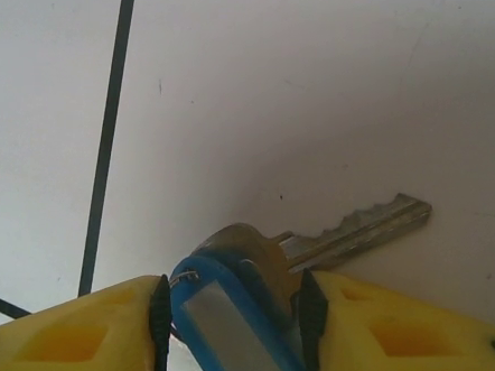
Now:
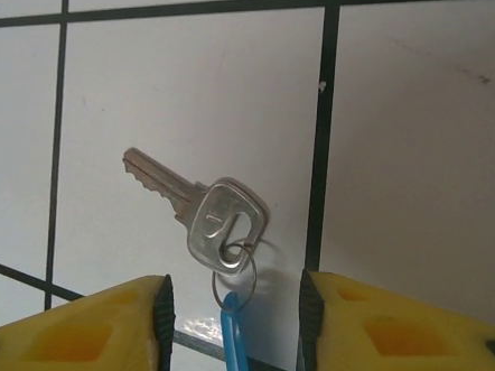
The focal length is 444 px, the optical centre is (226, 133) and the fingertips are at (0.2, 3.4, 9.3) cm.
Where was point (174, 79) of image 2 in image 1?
[325, 70]
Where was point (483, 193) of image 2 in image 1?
out of view
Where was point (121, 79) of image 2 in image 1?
[229, 60]
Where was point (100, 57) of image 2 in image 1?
[193, 25]
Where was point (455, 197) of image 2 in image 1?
out of view
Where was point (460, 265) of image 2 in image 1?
out of view
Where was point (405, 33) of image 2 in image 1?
out of view
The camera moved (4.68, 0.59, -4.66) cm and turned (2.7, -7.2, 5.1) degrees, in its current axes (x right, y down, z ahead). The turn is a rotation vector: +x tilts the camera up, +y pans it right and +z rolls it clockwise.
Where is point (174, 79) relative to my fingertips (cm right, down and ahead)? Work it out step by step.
Same point in image 1: (325, 70)
Lens distortion: small
Without the rotation = (325, 70) rotated by (-2.7, 7.2, -5.1) degrees = (379, 78)
Disparity in x = 379 - 174 = 205 px
Pixels from centre = 379 - 226 = 153 px
Depth = (focal length * move right - pixels from centre * move ahead) / disparity = (444 * 4.68 - 153 * (-4.66)) / 205 = (2077.92 - (-712.98)) / 205 = 2790.9 / 205 = 13.6 cm
Right of the camera = (x - centre x) * depth / focal length = (174 - 226) * 13.6 / 444 = -1.6 cm
Down from the camera = (y - centre y) * depth / focal length = (79 - 133) * 13.6 / 444 = -1.7 cm
From the fingertips = (right, down, depth) - fingertips = (-1.6, -1.7, 13.6) - (0.2, 3.4, 9.3) = (-1.8, -5.1, 4.3) cm
Would closing now pinch that exact spot? no
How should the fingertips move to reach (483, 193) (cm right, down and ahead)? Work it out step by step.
Same point in image 1: out of view, so can't triangulate
Estimated depth ≈ 9.5 cm
Right of the camera = (x - centre x) * depth / focal length = (483 - 226) * 9.5 / 444 = 5.5 cm
Down from the camera = (y - centre y) * depth / focal length = (193 - 133) * 9.5 / 444 = 1.3 cm
From the fingertips = (right, down, depth) - fingertips = (5.5, 1.3, 9.5) - (0.2, 3.4, 9.3) = (5.3, -2.1, 0.2) cm
Would closing now pinch that exact spot? no
